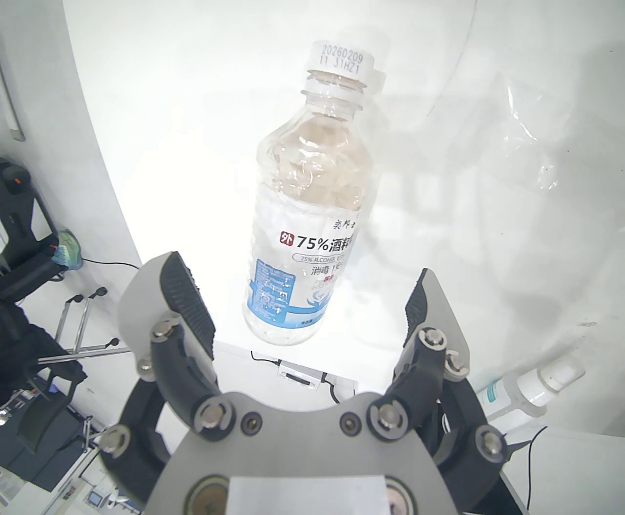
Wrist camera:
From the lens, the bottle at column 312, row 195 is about 0.113m away.
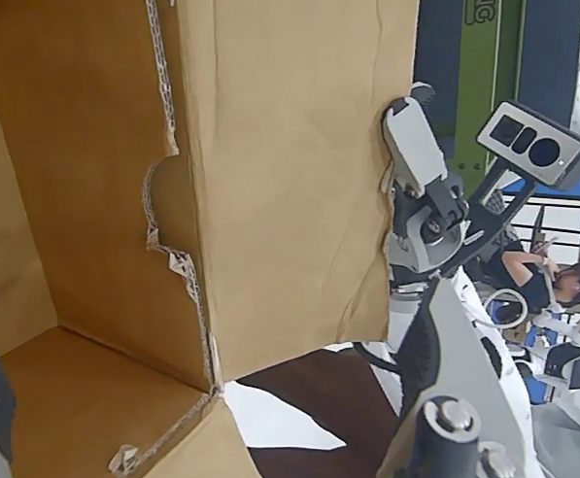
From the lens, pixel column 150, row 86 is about 0.193m away.
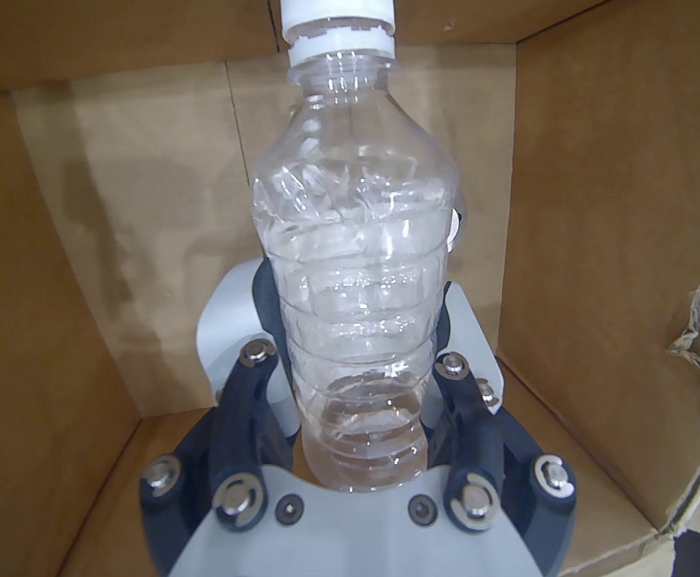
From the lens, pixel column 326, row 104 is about 0.096m away.
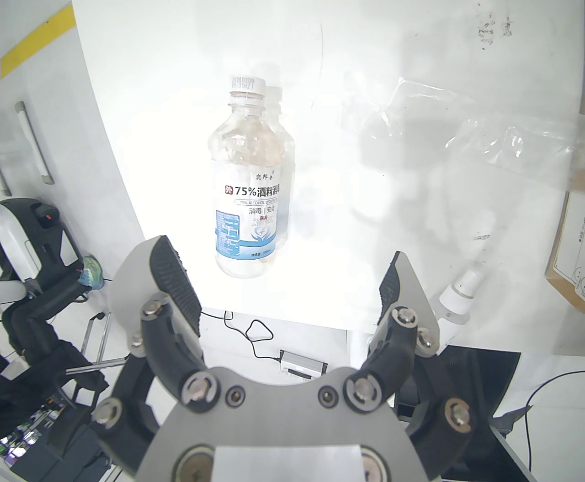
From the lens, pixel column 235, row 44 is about 0.191m away.
